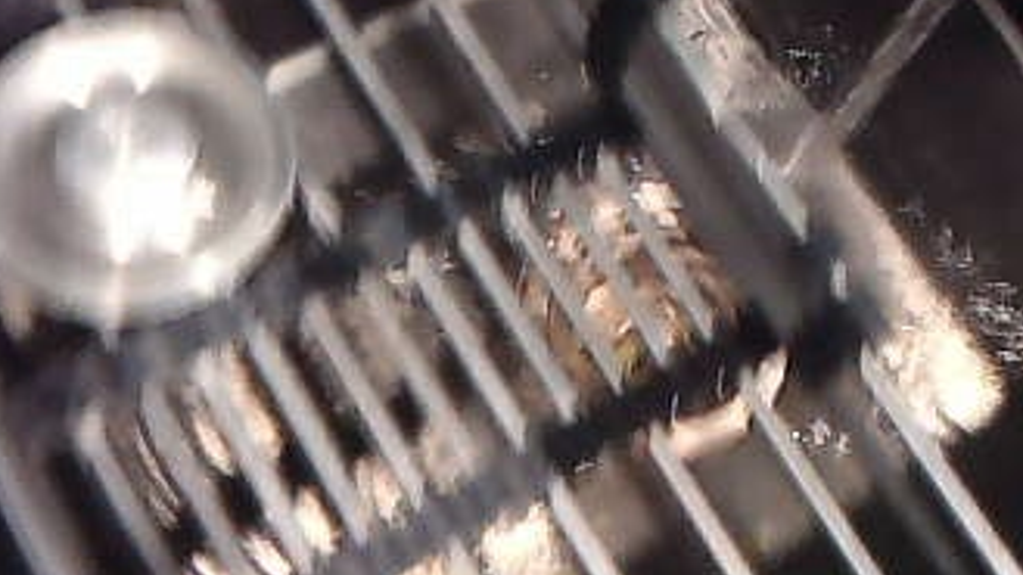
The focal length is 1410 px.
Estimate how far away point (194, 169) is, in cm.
38.9
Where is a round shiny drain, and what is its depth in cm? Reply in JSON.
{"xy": [122, 169], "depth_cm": 38.1}
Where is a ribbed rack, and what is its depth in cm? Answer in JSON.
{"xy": [527, 349], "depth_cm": 40.4}
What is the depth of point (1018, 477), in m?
0.562
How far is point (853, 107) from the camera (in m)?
0.613
